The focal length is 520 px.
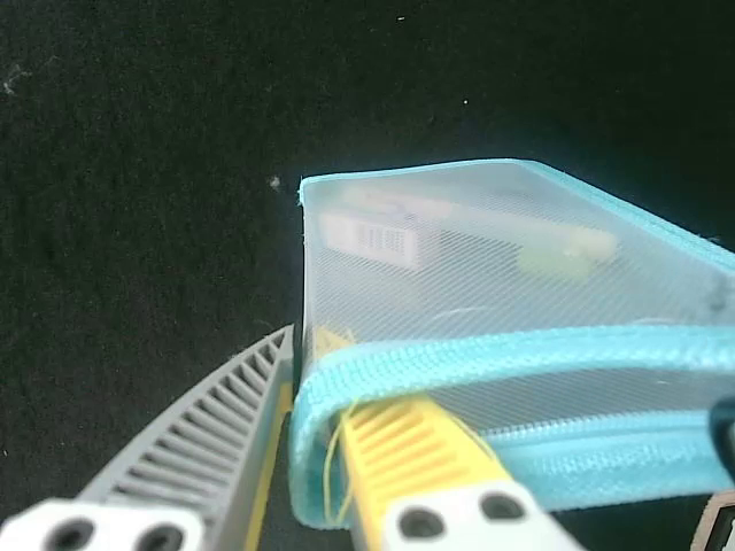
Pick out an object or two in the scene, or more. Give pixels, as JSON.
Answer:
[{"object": "pouch", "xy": [495, 253]}, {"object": "teal zip band", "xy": [530, 343]}]

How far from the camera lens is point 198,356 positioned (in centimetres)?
24.3

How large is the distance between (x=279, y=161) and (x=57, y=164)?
0.294 ft

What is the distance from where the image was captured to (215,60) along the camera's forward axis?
20.9cm

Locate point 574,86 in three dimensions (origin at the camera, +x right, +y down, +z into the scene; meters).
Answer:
(0.094, -0.077, 0.223)

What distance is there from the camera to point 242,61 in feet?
0.690

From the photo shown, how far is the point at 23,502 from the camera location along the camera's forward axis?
257 mm

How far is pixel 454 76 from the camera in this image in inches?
8.59

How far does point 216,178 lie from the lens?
0.221 meters

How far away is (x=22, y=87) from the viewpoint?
206 mm

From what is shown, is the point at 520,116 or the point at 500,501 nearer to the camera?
the point at 500,501

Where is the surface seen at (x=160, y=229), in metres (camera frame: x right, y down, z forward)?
(-0.083, -0.017, 0.225)

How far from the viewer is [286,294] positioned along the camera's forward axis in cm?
23.7

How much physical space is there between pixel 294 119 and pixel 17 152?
11.2 cm

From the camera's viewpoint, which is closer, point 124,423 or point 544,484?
point 544,484

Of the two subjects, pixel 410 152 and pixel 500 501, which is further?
pixel 410 152

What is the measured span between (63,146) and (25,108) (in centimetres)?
2.0

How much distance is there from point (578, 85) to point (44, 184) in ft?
0.744
